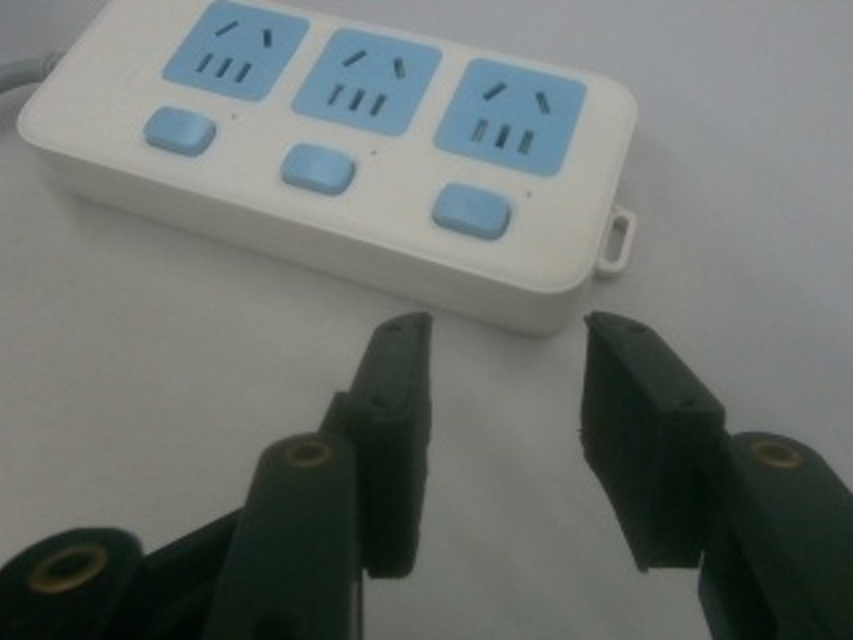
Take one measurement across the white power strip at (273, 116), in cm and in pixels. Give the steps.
Physical size ~ 17.6 cm
Edges: (68, 53), (631, 226)
Size in pixels = sqrt((631 - 68)**2 + (226 - 53)**2) = 589 px
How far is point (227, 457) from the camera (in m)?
0.151
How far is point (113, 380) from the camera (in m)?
0.161
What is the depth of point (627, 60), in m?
0.202
